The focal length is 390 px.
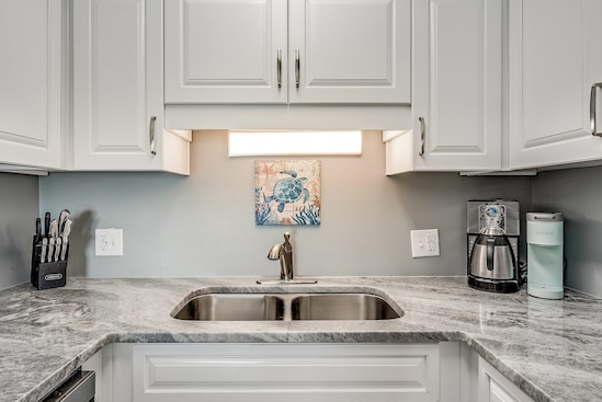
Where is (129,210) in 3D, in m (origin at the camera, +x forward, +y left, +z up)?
(1.81, 0.81, -0.05)

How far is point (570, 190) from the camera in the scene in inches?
63.5

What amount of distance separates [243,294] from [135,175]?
0.76 meters

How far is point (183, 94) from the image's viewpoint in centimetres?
148

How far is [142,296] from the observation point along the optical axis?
4.91ft

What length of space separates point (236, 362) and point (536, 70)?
1.41 metres

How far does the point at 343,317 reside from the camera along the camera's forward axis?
5.59 ft

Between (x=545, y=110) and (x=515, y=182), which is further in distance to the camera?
(x=515, y=182)

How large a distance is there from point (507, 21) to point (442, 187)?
74cm

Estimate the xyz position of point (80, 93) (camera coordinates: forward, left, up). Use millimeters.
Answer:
(1479, 858, 417)

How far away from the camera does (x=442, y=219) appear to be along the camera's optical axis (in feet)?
6.13

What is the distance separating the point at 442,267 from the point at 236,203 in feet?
3.40

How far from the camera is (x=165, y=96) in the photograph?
148 cm

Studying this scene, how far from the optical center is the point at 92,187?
1.80m

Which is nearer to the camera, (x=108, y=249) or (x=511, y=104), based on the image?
(x=511, y=104)

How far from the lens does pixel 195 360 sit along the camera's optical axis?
1.17 metres

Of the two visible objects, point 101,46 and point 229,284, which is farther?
point 229,284

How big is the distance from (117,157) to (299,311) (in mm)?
994

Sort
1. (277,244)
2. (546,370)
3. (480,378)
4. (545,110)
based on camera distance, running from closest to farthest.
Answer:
(546,370) < (480,378) < (545,110) < (277,244)

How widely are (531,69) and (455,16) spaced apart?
14.0 inches

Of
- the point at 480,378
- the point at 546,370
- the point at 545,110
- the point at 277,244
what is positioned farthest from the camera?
the point at 277,244

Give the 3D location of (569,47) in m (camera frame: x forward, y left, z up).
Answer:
(1.21, -0.83, 0.47)

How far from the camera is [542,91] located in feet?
4.40
